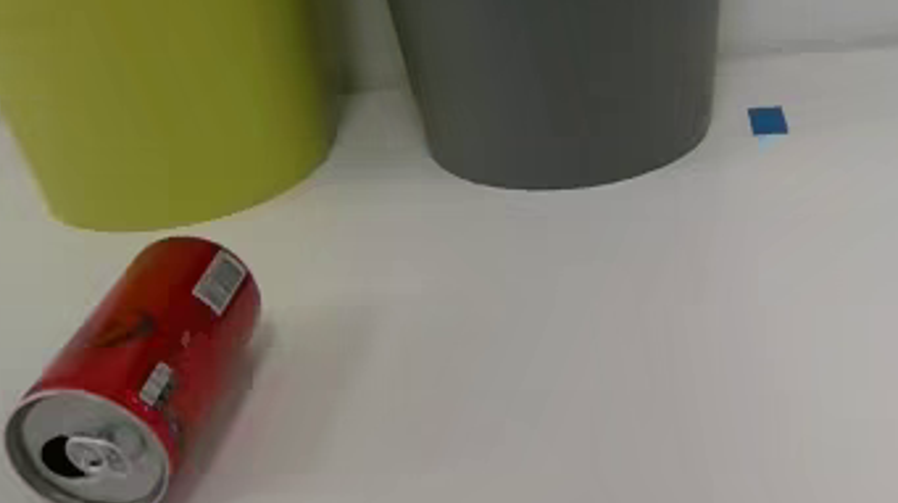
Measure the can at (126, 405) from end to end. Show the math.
True span ≈ 11.1 cm
Endpoints: (51, 500), (241, 261)
Span in pixels = √((241 - 51)² + (500 - 261)²) = 305 px
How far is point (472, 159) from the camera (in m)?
0.525
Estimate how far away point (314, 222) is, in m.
0.511
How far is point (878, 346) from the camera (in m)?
0.378
